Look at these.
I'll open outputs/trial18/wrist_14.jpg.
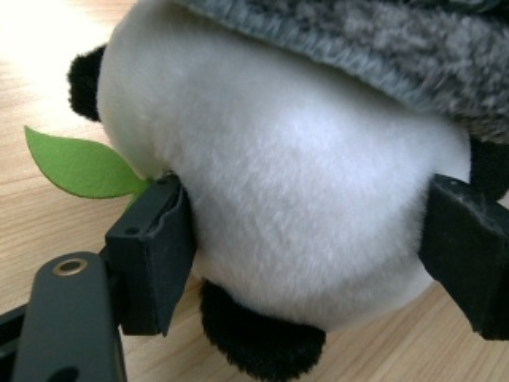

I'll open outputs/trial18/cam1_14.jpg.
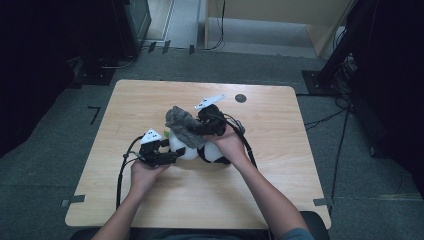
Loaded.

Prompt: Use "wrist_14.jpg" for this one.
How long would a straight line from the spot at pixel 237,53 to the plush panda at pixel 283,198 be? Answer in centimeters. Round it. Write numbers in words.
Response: Four centimetres.

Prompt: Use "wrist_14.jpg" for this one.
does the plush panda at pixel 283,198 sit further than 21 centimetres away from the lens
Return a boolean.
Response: False

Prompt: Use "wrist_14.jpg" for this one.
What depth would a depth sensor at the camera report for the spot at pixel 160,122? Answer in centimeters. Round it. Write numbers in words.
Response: Eleven centimetres.

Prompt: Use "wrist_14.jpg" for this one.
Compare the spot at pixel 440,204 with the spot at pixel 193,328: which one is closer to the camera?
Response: The spot at pixel 440,204.

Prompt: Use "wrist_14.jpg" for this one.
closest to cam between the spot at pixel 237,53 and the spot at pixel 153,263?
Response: The spot at pixel 153,263.

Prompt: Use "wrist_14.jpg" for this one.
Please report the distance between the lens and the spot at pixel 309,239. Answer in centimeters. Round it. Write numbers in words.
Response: Ten centimetres.

